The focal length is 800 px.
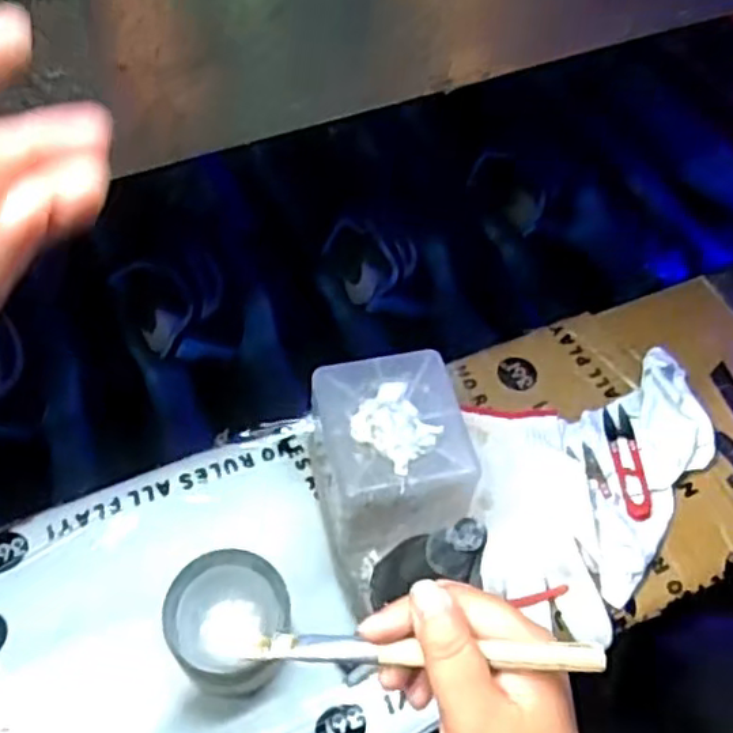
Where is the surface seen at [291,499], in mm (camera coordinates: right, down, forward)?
(-58, 103, 617)

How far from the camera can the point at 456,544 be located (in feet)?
1.388

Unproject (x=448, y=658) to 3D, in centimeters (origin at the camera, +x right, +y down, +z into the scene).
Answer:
(3.2, 11.6, 32.0)

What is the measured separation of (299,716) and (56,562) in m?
0.207

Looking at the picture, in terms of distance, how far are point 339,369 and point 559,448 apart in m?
0.203

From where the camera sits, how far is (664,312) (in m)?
0.750

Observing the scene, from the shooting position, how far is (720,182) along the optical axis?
0.946 m

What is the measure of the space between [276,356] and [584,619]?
0.361 meters

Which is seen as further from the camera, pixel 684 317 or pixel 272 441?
pixel 684 317

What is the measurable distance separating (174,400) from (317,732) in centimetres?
31.3

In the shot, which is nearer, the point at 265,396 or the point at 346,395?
the point at 346,395

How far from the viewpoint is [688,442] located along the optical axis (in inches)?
25.27

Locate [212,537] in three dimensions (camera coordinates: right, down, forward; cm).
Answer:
(-11.5, 12.8, 59.5)

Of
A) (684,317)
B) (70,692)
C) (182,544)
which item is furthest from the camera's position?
(684,317)

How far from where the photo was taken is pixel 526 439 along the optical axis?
64.3 centimetres

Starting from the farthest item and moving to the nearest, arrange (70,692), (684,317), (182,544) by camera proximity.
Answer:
(684,317), (182,544), (70,692)

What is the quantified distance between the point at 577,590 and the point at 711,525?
5.19 inches

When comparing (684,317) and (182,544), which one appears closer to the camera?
(182,544)

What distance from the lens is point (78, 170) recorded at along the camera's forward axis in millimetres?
220

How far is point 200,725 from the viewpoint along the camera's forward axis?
0.526 metres

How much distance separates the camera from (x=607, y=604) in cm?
58.7

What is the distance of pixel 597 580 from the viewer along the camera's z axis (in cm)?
59.0

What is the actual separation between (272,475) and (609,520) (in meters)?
0.259
